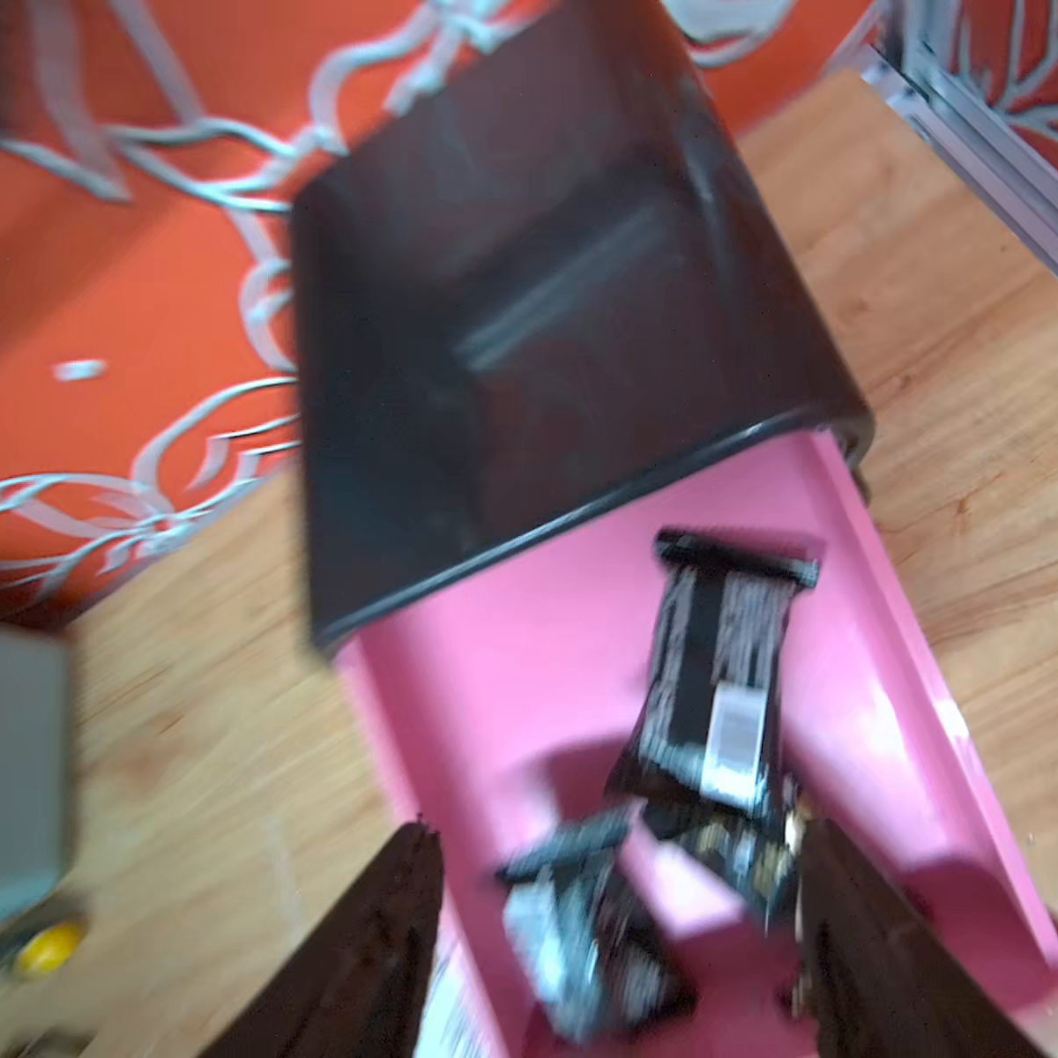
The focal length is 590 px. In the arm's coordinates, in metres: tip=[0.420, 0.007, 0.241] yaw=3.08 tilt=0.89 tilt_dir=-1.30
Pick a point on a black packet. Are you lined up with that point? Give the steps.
Black packet: pixel (701, 751)
Where the gripper would land if lowered vertically: (734, 813)
Offset right in the picture ≈ -0.007 m
Offset up in the picture ≈ 0.016 m
Picture right, in the arm's axes = (cos(yaw), sin(yaw)) = (cos(3.08), sin(3.08)) = (-0.998, 0.062)
Picture up, in the arm's axes = (-sin(yaw), cos(yaw)) = (-0.062, -0.998)
Move = offset right · picture right + offset up · picture up = -0.007 · (-0.998, 0.062) + 0.016 · (-0.062, -0.998) = (0.006, -0.016) m
Target = tip + move = (0.420, 0.007) + (0.006, -0.016) = (0.426, -0.009) m
Distance to move = √(0.006² + (-0.016)²) = 0.017 m
Lined up (within 0.02 m)? 0.017 < 0.02, so yes
